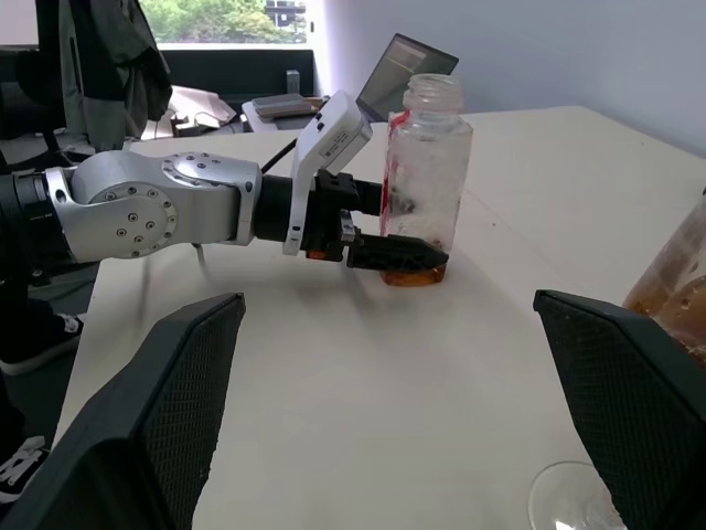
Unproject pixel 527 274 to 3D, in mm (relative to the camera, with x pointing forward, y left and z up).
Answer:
(400, -168, -8)

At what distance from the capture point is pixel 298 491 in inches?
9.26

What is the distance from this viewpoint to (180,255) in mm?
411

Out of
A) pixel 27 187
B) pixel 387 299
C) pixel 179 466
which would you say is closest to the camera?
pixel 179 466

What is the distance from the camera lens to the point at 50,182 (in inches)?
10.65

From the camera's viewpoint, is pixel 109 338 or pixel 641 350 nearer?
pixel 641 350

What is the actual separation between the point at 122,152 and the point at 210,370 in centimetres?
26.4

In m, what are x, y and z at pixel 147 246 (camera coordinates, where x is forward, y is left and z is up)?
(0.301, 0.138, 0.013)

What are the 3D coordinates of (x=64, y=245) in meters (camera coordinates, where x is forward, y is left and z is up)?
(0.277, 0.181, 0.013)

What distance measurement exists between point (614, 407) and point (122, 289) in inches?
14.89

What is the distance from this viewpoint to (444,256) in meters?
0.369

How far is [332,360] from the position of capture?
0.311 m

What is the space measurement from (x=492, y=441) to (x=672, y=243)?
0.165 metres

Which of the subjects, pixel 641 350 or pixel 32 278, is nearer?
pixel 641 350

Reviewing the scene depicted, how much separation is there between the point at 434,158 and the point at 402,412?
0.568ft

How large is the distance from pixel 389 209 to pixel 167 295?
199 millimetres

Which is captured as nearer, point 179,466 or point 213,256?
point 179,466

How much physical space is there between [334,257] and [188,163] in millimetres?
130

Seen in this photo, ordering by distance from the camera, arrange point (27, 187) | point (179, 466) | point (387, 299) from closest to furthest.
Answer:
point (179, 466) < point (27, 187) < point (387, 299)

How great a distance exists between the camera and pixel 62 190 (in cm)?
26.8

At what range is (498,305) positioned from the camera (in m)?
0.364

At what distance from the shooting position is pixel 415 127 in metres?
0.300

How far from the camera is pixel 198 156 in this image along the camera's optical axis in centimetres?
31.9
